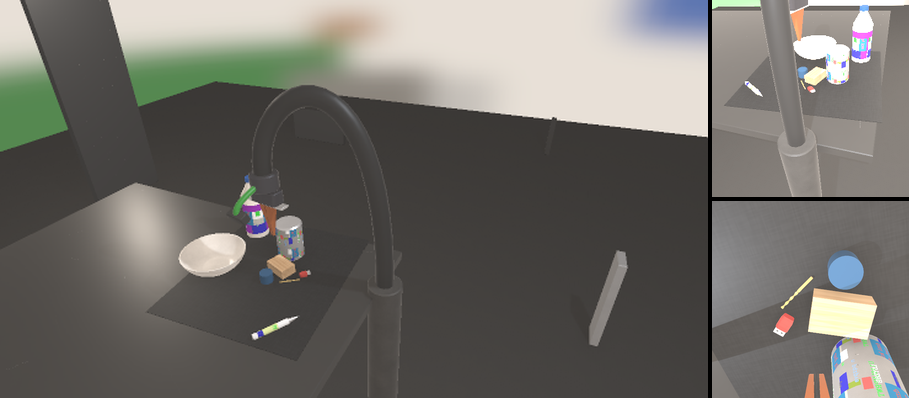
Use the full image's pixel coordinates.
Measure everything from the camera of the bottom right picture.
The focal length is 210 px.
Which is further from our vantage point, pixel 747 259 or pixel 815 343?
pixel 815 343

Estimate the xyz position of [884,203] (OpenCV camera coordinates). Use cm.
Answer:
(7.2, -9.3, 20.4)

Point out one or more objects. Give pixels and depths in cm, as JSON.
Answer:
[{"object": "can", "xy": [864, 370], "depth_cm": 20.4}, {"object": "plug", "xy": [783, 324], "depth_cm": 25.4}, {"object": "cylinder", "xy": [845, 270], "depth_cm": 20.6}, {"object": "block", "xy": [841, 313], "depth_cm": 22.7}]

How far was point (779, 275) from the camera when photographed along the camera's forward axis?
0.24 metres

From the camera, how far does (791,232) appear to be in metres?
0.22

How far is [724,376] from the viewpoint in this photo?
31.0 cm

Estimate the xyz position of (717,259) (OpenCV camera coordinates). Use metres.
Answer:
(-0.104, -0.044, 0.236)

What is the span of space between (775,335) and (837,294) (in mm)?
99

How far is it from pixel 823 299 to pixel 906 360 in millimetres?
152

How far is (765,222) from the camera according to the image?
217 millimetres

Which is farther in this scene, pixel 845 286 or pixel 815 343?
pixel 815 343

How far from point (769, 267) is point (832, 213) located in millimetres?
88

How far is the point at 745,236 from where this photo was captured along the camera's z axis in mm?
224

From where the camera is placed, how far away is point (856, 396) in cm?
18.2

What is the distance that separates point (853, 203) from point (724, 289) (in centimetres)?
17.2

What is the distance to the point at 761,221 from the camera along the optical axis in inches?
8.55

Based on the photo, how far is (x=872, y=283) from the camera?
23.8cm
